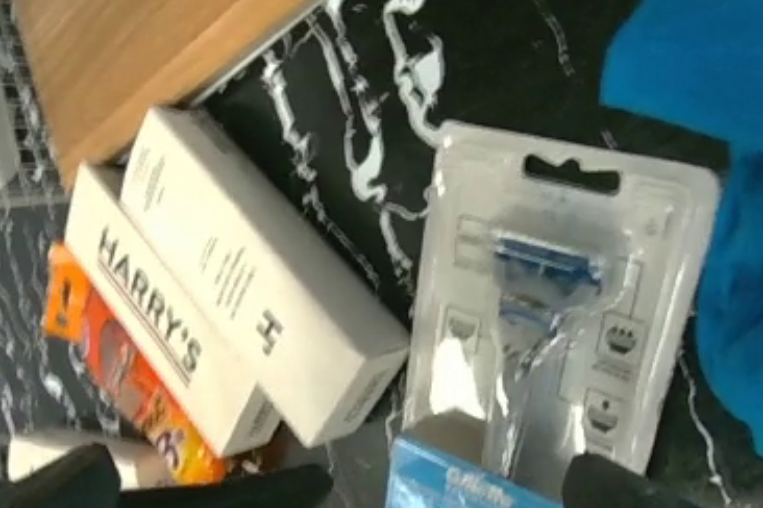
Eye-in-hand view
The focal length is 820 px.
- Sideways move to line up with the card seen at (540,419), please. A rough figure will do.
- Right 0.08 meters.
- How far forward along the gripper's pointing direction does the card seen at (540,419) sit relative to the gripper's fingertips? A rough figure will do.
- 0.10 meters.
